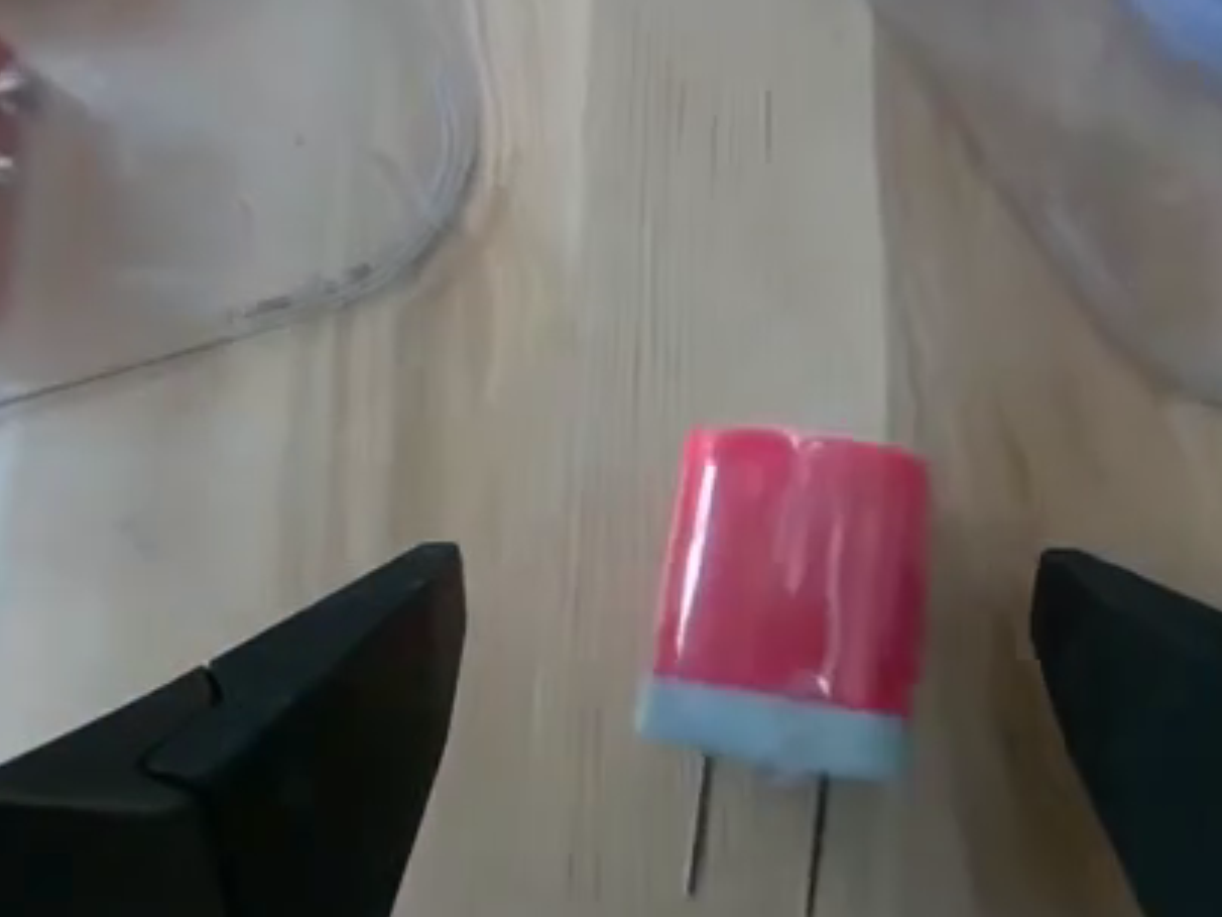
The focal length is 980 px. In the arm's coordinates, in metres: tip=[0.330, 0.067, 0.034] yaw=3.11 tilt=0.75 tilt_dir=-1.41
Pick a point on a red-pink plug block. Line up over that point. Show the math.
Red-pink plug block: pixel (797, 606)
Going straight down, the gripper lands at: (750, 608)
Gap right in the image ≈ 0.005 m
Gap up in the image ≈ -0.001 m
Image right, in the arm's axes = (cos(yaw), sin(yaw)) = (cos(3.11), sin(3.11)) = (-1.000, 0.032)
Image up, in the arm's axes = (-sin(yaw), cos(yaw)) = (-0.032, -1.000)
Move = gap right × image right + gap up × image up = 0.005 × (-1.000, 0.032) + (-0.001) × (-0.032, -1.000) = (-0.005, 0.001) m
New position = tip + move = (0.330, 0.067) + (-0.005, 0.001) = (0.325, 0.068) m
Distance to move = √((-0.005)² + 0.001²) = 0.005 m
Lined up before the move (within 0.02 m)? 0.005 < 0.02, so yes
